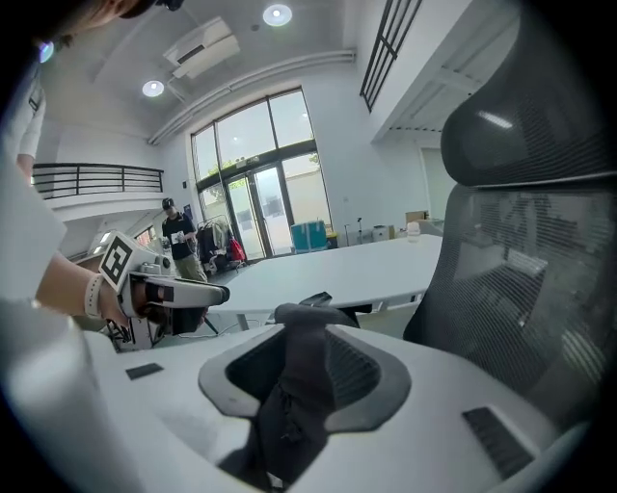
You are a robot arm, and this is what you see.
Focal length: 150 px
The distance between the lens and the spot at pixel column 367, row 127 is 2.39 metres.
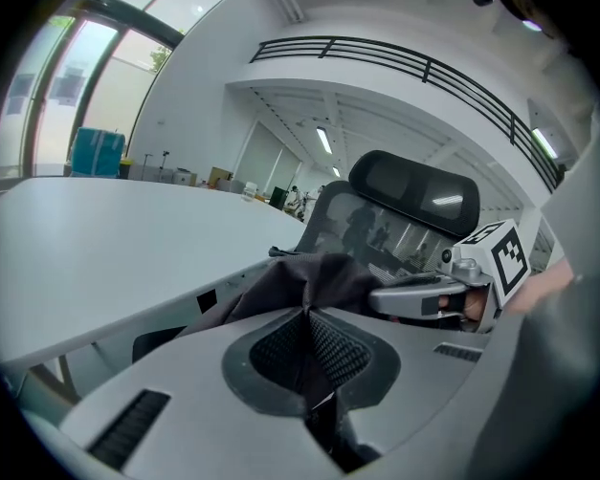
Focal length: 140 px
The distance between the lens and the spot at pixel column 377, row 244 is 0.37 metres.
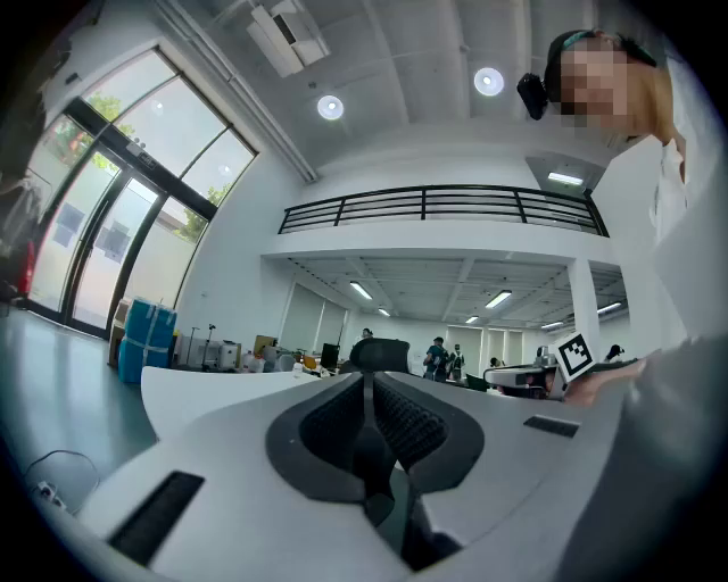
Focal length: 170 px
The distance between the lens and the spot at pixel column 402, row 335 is 5.46 metres.
